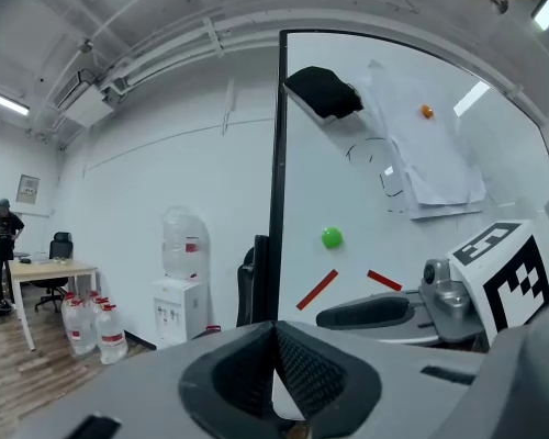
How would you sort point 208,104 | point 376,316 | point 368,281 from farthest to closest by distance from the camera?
point 208,104 → point 368,281 → point 376,316

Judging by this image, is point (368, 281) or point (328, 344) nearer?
point (328, 344)

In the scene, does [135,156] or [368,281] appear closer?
[368,281]

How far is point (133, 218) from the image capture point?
1.345m

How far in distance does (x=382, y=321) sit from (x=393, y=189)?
0.198m

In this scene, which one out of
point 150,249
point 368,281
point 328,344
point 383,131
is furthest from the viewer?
point 150,249

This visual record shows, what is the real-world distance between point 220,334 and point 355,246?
214mm

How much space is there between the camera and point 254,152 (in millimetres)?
1228

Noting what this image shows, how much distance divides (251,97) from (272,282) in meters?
1.632

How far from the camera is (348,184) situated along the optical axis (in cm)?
24.4

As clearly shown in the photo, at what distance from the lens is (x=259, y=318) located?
222 millimetres

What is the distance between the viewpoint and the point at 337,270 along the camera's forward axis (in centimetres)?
22.6

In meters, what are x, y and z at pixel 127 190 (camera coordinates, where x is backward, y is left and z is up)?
(-1.424, 1.543, 0.354)

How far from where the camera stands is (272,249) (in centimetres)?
24.3

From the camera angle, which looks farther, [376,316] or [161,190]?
[161,190]

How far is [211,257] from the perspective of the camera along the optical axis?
1.144 metres

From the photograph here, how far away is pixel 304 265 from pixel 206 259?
108.0 centimetres

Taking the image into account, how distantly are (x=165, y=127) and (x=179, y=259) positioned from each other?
1409 mm

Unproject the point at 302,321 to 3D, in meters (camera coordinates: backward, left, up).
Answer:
(-0.220, -0.043, -0.152)

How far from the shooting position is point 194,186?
1.264 m

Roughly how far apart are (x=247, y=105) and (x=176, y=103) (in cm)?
88.6

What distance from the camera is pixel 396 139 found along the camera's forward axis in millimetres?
238

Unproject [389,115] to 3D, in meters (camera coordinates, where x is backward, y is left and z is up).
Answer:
(-0.247, -0.205, 0.193)
